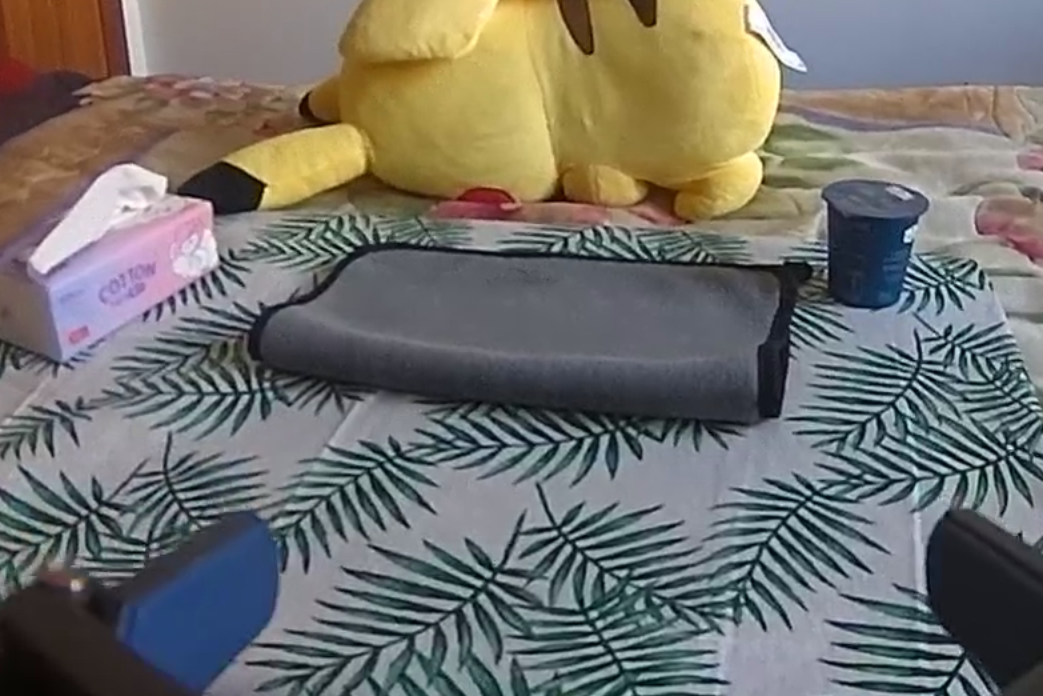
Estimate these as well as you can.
Prompt: Would you need to add to the dark blue cup's x-coordinate to reach the centre's x?
Response: no

Prompt: A vertical line starts at the photo's centre and slides sideways. To cross the dark blue cup before reaching a side edge, which way should it slide, right or left?
Response: right

